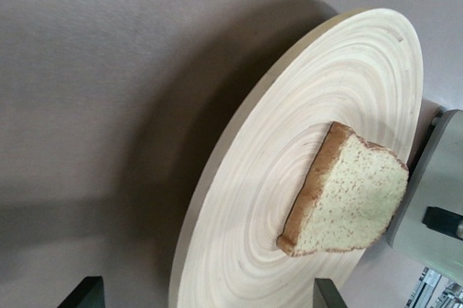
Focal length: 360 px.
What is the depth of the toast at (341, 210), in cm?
31.8
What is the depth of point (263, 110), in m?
0.181
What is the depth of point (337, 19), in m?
0.188
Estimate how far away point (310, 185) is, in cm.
28.7
